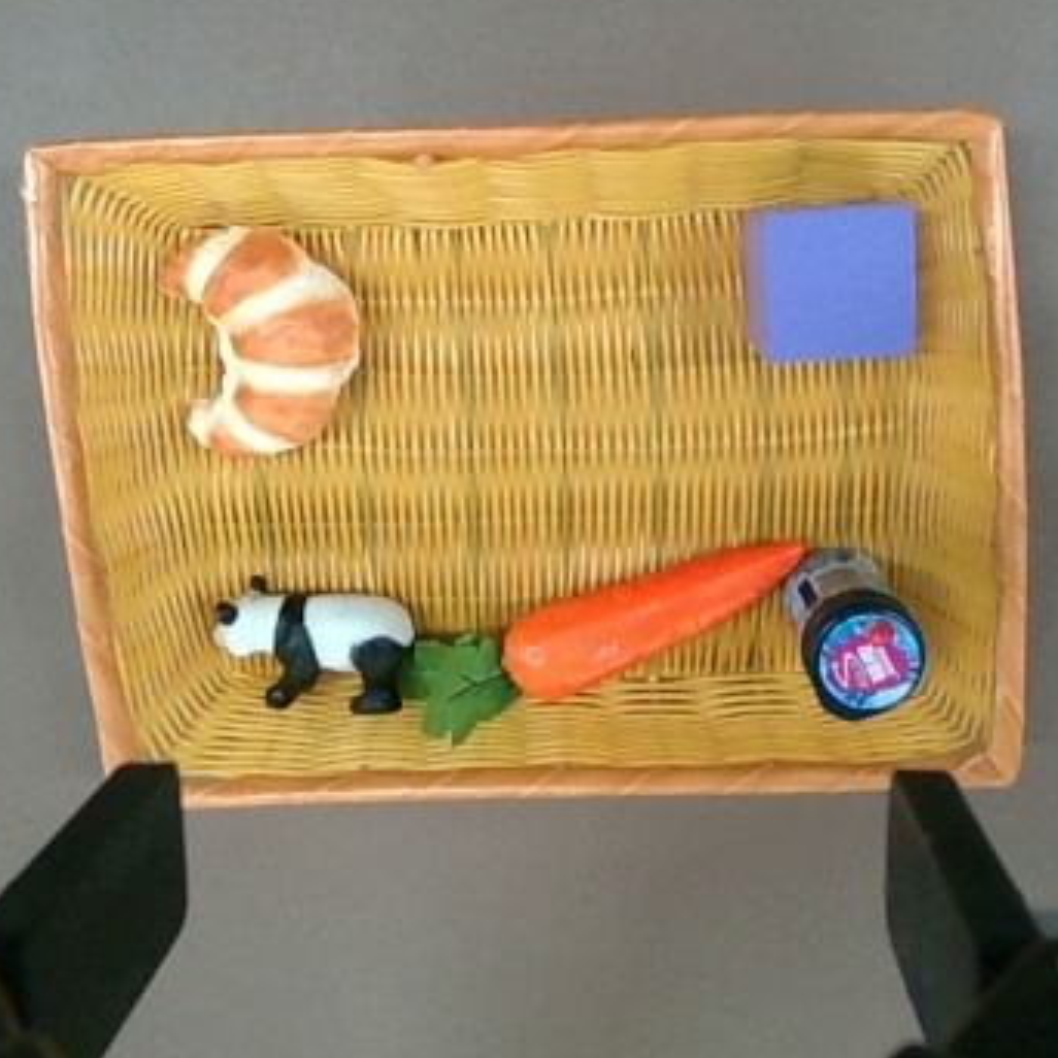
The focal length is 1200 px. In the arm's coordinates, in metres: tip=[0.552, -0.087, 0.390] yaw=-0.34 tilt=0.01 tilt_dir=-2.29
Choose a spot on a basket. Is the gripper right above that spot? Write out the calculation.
Basket: pixel (561, 422)
Where the gripper would land: (593, 438)
Offset right in the image ≈ -0.014 m
Offset up in the image ≈ 0.008 m
Image right, in the arm's axes = (cos(yaw), sin(yaw)) = (cos(-0.34), sin(-0.34)) = (0.943, -0.333)
Image up, in the arm's axes = (-sin(yaw), cos(yaw)) = (0.333, 0.943)
Move = offset right · image right + offset up · image up = -0.014 · (0.943, -0.333) + 0.008 · (0.333, 0.943) = (-0.011, 0.012) m
Target = tip + move = (0.552, -0.087) + (-0.011, 0.012) = (0.541, -0.075) m
Length of the move = √((-0.011)² + 0.012²) = 0.016 m
Lined up (within 0.02 m)? 0.016 < 0.02, so yes
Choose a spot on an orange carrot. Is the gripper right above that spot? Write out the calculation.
Orange carrot: pixel (570, 645)
Where the gripper would land: (593, 438)
Offset right in the image ≈ -0.010 m
Offset up in the image ≈ -0.087 m
Image right, in the arm's axes = (cos(yaw), sin(yaw)) = (cos(-0.34), sin(-0.34)) = (0.943, -0.333)
Image up, in the arm's axes = (-sin(yaw), cos(yaw)) = (0.333, 0.943)
Move = offset right · image right + offset up · image up = -0.010 · (0.943, -0.333) + (-0.087) · (0.333, 0.943) = (-0.038, -0.079) m
Target = tip + move = (0.552, -0.087) + (-0.038, -0.079) = (0.514, -0.166) m
Length of the move = √((-0.038)² + (-0.079)²) = 0.088 m
Lined up (within 0.02 m)? 0.088 ≥ 0.02, so no
